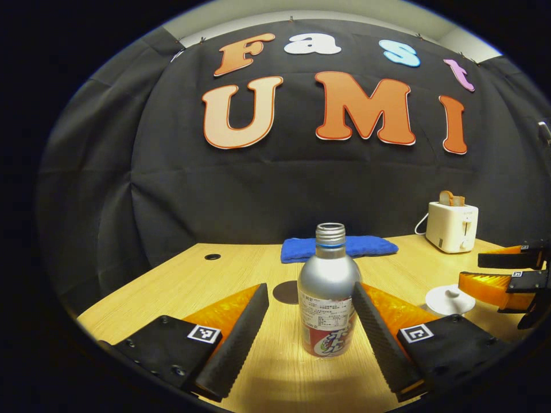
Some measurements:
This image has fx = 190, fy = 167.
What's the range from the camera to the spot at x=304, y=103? ~44.0 cm
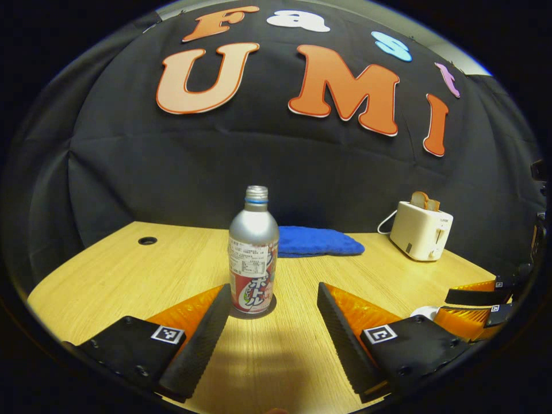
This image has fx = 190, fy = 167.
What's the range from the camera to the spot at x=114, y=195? ~37.5 cm
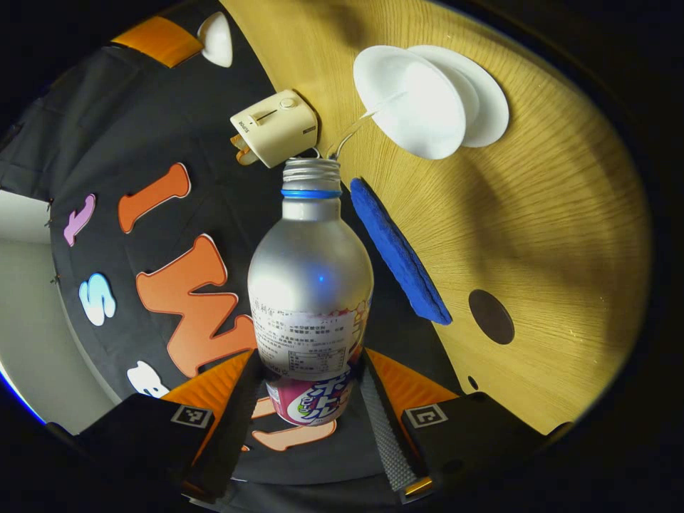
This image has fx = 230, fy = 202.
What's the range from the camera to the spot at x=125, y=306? ~40.4 cm
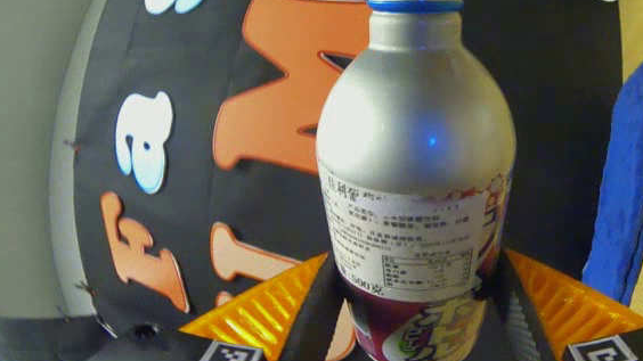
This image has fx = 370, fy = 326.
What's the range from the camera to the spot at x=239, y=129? ~54.4 cm
